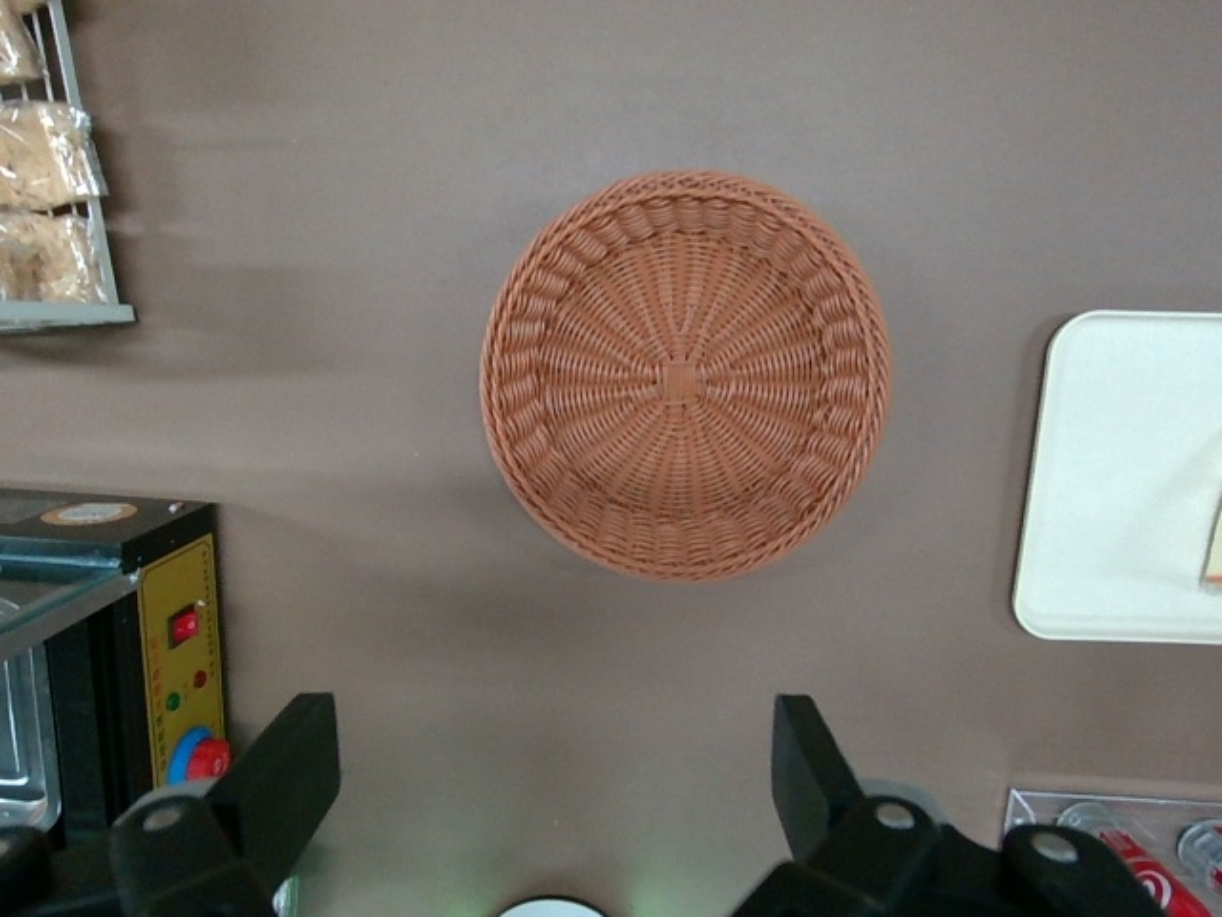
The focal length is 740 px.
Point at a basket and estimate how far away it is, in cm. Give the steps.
Location: (684, 386)
Edges: (685, 172), (685, 579)
Span in pixels = 579 − 172 = 407 px
True span ≈ 28.9 cm
Distance = focal length × true span ÷ span in pixels = 740 × 28.9 ÷ 407 = 52.5 cm
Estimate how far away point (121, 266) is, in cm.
58.1
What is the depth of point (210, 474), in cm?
61.3
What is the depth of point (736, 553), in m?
0.562
